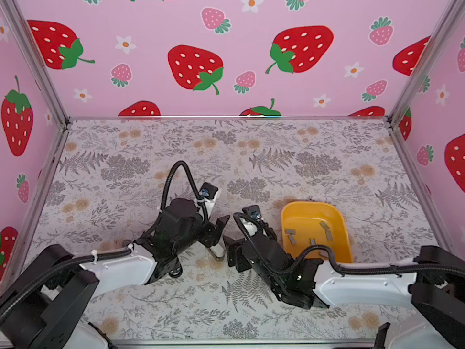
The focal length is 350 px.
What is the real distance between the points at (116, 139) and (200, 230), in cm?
53.8
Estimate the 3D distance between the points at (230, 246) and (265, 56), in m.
0.614
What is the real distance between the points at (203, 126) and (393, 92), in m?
0.659
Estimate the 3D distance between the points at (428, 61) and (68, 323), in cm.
115.2
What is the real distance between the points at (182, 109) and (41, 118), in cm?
47.1
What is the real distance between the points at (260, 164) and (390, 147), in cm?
44.9
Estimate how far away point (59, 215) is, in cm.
100.2
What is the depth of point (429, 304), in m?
0.440
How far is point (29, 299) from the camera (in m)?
0.459
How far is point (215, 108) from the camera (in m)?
1.246
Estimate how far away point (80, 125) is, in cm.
122.2
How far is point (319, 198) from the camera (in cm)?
103.9
